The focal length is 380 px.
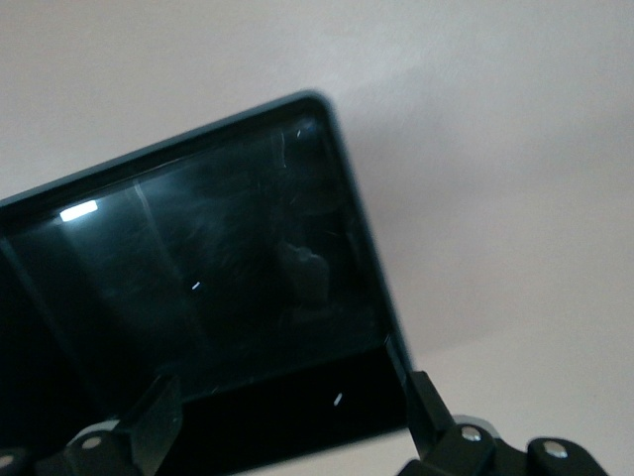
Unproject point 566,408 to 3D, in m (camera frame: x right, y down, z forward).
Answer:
(0.250, 0.171, 0.385)

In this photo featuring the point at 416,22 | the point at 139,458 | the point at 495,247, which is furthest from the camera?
the point at 495,247

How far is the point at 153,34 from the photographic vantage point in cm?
28.9

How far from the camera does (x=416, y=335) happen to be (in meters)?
0.36

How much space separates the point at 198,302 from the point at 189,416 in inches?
4.06

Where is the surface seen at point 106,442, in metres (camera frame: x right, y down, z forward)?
(-0.058, 0.055, 0.103)

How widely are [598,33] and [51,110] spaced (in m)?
0.43

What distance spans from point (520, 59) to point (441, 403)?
28.1 centimetres

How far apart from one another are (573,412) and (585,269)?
0.16 meters

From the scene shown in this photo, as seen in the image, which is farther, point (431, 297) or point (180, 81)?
point (431, 297)

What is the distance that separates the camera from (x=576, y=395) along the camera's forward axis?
380 mm

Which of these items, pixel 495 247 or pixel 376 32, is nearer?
pixel 376 32

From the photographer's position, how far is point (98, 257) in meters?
0.34

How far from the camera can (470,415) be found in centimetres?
38.9

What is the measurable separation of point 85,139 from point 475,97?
0.32 m

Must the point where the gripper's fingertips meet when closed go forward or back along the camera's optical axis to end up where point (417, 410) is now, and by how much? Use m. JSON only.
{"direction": "back", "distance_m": 0.033}

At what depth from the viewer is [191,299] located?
0.35 metres

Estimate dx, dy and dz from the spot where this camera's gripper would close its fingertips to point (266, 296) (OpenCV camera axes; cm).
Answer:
(-3.7, -0.9, 18.2)

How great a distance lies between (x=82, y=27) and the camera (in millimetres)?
288

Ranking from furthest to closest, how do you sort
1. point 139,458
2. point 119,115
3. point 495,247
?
point 495,247 > point 119,115 > point 139,458

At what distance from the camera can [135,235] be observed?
1.088ft

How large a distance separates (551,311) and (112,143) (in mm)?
415

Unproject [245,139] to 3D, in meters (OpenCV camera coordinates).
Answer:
(-0.060, -0.081, 0.308)

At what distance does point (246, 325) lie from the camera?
354mm

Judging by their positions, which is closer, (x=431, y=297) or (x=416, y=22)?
(x=416, y=22)

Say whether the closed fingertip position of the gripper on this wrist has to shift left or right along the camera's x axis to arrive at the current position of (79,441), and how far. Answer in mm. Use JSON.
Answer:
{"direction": "left", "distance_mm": 54}

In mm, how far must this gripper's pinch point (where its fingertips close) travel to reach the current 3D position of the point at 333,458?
300
